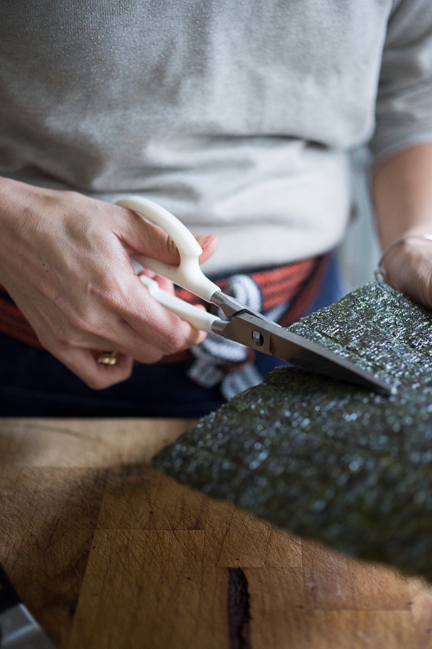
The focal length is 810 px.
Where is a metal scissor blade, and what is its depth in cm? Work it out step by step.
Position in the image: (295, 349)
Edge pixels: (218, 322), (393, 389)
Span in pixels = √((393 − 218)² + (389 − 322)²) = 187 px
True span ≈ 9.8 cm
Distance = focal length × true span / span in pixels = 810 × 9.8 / 187 = 42.4 cm
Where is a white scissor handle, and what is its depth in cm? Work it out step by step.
Position in the image: (184, 245)
Edge pixels: (134, 196), (210, 301)
Span in pixels = √((210 − 134)² + (301 − 196)²) = 130 px
True span ≈ 7.5 cm
Distance = focal length × true span / span in pixels = 810 × 7.5 / 130 = 46.7 cm
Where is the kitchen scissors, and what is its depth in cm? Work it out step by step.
Position in the image: (233, 308)
Edge pixels: (117, 203), (392, 391)
Span in pixels = √((392 − 117)² + (391 − 203)²) = 333 px
True span ≈ 18.7 cm
Distance = focal length × true span / span in pixels = 810 × 18.7 / 333 = 45.5 cm
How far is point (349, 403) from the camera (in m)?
0.399
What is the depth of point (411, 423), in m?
0.380
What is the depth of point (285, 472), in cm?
37.5
